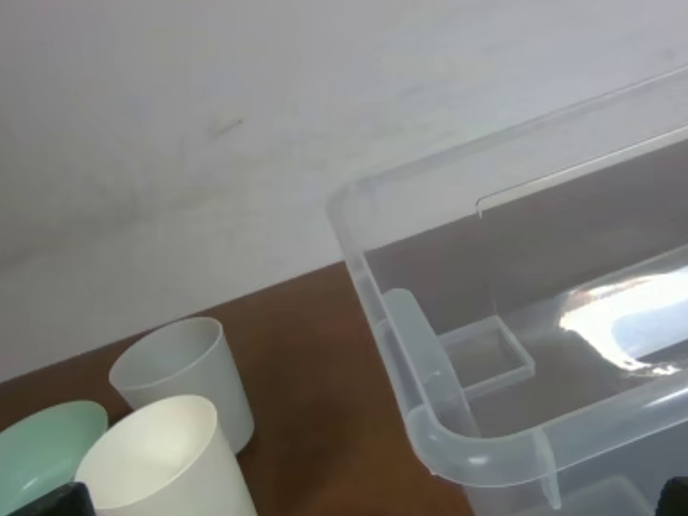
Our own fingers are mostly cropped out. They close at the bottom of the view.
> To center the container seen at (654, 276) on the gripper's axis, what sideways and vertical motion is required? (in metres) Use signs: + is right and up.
(0.200, -0.097)
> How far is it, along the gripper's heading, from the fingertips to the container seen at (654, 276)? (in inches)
12.8
